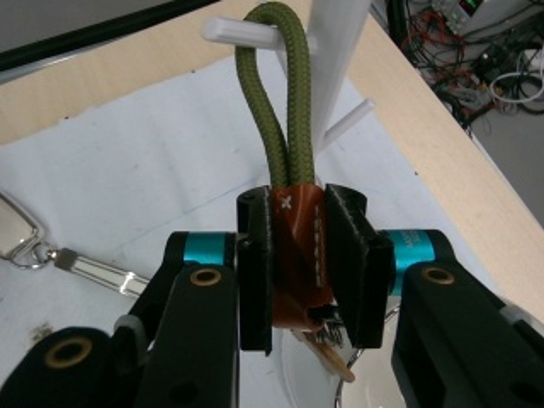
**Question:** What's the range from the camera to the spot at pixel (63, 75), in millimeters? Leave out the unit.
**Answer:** 374

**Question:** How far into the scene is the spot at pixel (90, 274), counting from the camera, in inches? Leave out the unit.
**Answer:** 10.9

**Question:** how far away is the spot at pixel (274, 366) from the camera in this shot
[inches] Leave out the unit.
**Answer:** 10.9

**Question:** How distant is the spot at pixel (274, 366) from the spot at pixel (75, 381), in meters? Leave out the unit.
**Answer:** 0.249

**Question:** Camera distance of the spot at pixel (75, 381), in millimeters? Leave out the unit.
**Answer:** 48

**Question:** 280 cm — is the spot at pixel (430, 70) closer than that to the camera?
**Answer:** yes

